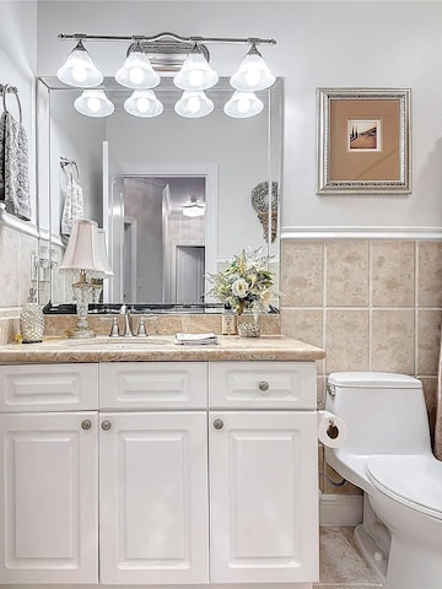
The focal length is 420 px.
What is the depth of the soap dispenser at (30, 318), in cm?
170.8
